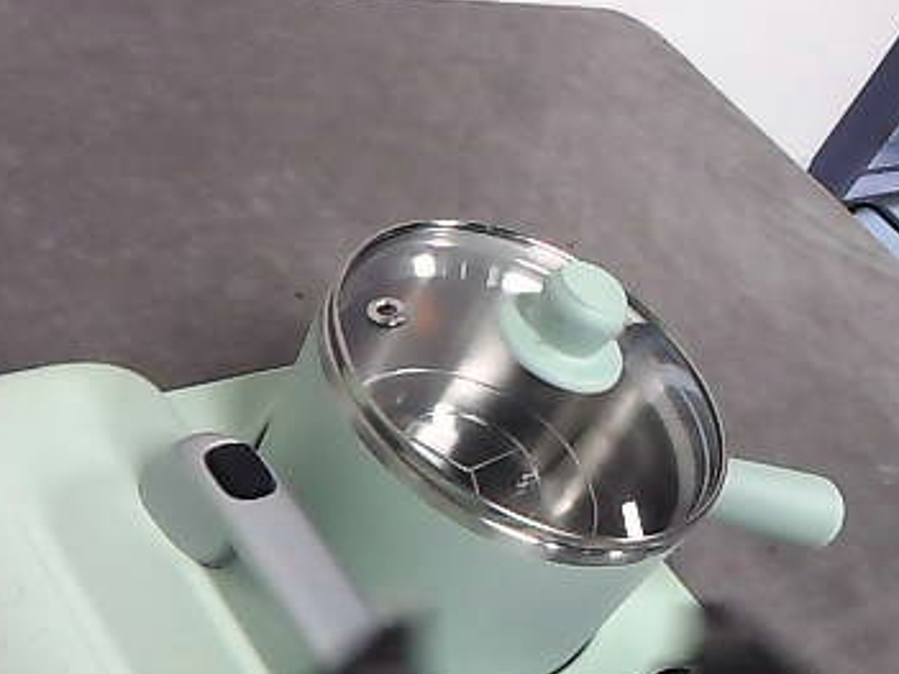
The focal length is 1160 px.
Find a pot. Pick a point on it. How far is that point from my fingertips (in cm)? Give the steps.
Where the fingertips would meet: at (569, 642), depth ≈ 12.3 cm
Pot: at (521, 431), depth ≈ 41.5 cm
Forward = object depth - fingertip depth = 41.5 - 12.3 = 29.2 cm
Right of the fingertips ≈ -1.5 cm
Down from the fingertips ≈ -0.5 cm
Straight-line distance = √(forward² + right² + down²) = √(29.2² + (-1.5)² + (-0.5)²) = 29.2 cm
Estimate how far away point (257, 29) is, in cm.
79.1
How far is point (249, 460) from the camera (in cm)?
35.1
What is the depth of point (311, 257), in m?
0.643
